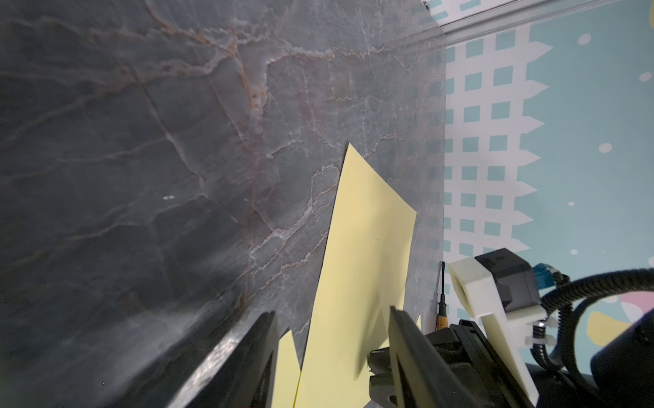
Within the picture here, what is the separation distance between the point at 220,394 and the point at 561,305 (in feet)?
0.727

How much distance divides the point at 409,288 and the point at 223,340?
274mm

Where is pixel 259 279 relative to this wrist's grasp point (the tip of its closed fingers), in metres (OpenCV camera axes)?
(-0.033, -0.015, 0.010)

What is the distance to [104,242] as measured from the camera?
0.203 feet

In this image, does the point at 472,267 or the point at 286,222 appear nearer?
the point at 286,222

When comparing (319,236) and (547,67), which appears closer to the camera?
(319,236)

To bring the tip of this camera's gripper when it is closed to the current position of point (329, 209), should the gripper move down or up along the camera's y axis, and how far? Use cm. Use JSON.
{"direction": "up", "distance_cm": 4.3}

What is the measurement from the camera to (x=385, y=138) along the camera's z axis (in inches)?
8.42

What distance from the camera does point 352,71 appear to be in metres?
0.162

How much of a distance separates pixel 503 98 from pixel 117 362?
0.608m

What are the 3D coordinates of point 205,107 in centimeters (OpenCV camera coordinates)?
(-4.5, -3.1, 8.2)

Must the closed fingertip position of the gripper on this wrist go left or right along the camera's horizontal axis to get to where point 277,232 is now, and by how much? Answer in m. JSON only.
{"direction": "left", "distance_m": 0.026}

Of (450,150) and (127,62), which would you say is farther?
(450,150)

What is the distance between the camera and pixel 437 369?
0.223 ft

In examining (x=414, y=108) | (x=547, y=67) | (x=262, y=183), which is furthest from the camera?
(x=547, y=67)

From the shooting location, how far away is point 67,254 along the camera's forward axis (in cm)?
5.7

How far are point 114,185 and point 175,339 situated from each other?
0.051 meters

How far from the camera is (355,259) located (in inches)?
7.01

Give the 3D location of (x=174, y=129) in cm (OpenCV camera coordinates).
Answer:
(-5.1, -2.1, 7.4)

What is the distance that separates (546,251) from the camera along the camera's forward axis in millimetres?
474

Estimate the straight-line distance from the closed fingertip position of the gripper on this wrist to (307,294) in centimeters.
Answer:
4.0

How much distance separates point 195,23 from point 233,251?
0.078 metres

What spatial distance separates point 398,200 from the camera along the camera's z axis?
251 mm

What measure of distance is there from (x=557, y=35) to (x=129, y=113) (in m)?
0.606

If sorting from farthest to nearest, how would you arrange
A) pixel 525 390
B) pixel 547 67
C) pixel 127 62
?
1. pixel 547 67
2. pixel 525 390
3. pixel 127 62

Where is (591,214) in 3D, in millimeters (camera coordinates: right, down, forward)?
(484, 29, 422)

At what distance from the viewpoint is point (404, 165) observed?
26.4 centimetres
